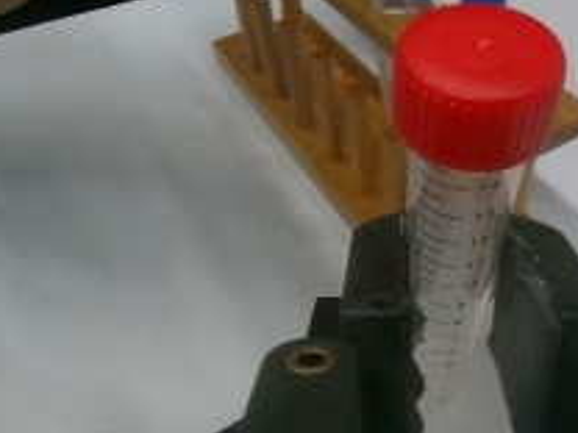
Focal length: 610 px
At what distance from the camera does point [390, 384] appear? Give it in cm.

approx. 7.3 cm

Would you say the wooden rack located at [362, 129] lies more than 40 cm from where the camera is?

no

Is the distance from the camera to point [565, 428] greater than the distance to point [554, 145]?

no

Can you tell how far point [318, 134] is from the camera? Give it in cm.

approx. 32.0 cm

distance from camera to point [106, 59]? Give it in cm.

approx. 42.1 cm

